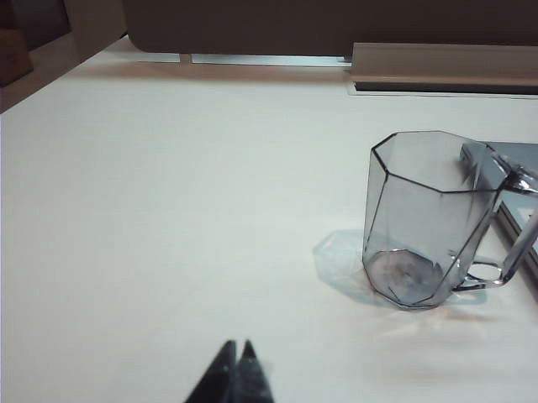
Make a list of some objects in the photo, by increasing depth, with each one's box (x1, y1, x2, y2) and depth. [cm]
- clear glass mug: [362, 131, 538, 308], 21.7 cm
- brown cardboard box: [0, 29, 33, 86], 284.0 cm

